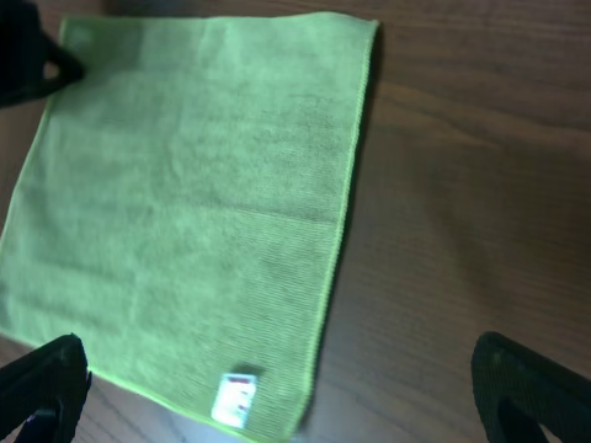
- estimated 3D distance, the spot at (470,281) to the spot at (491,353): 15.8 cm
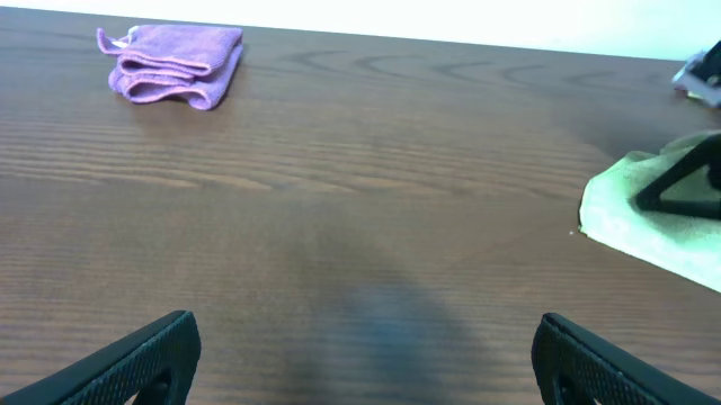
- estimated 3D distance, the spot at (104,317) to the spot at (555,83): 57.7 cm
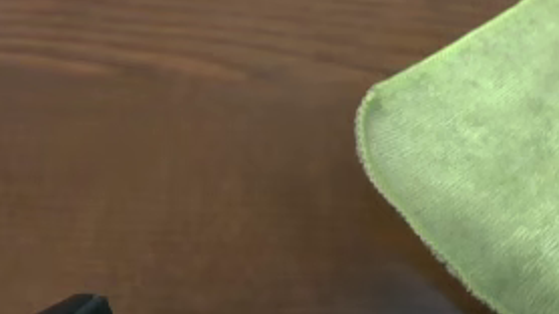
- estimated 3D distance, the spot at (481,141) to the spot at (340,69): 8.0 cm
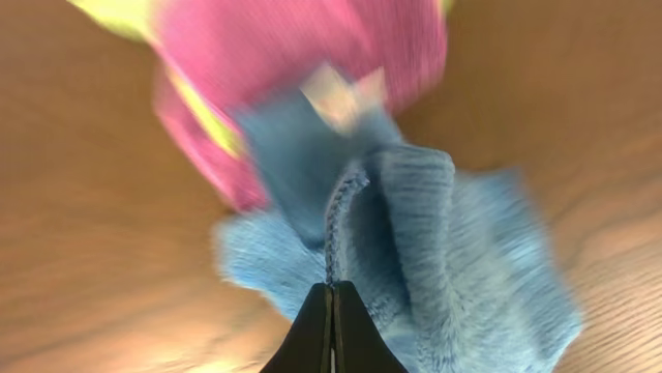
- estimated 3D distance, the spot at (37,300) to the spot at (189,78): 14.9 cm
